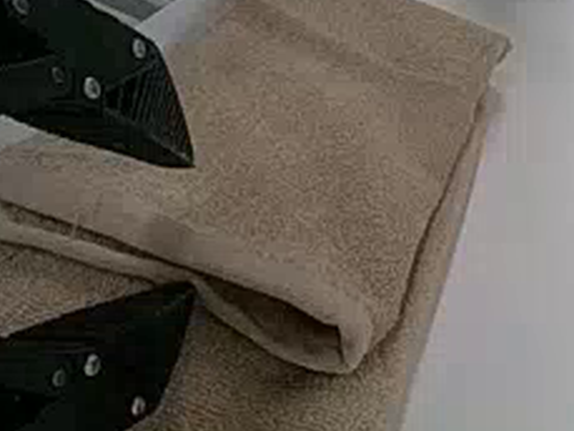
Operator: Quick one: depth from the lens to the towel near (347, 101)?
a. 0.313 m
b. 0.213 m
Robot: a.
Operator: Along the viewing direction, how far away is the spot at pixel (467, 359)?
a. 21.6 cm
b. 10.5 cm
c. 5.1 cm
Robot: a.
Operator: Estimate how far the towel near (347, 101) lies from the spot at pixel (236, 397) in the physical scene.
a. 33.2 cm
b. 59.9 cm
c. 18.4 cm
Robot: c.
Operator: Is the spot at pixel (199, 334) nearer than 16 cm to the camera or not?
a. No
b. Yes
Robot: a.
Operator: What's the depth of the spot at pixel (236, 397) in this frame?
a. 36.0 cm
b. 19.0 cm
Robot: b.
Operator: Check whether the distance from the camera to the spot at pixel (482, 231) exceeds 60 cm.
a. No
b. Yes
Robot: a.
